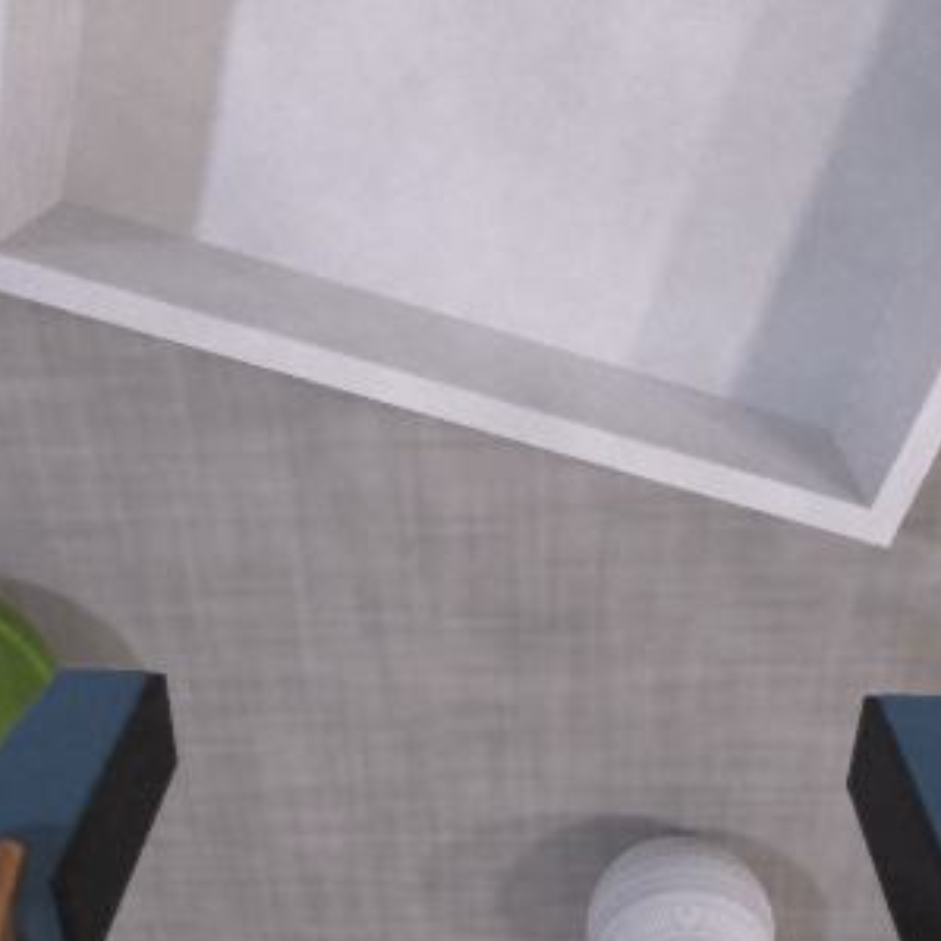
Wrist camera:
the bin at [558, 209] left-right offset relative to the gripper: Right by 0.008 m
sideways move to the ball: Right by 0.047 m
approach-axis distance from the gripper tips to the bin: 0.206 m
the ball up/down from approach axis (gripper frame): Down by 0.186 m
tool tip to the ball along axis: 0.161 m
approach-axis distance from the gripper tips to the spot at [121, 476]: 0.210 m
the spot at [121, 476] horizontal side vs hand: Left
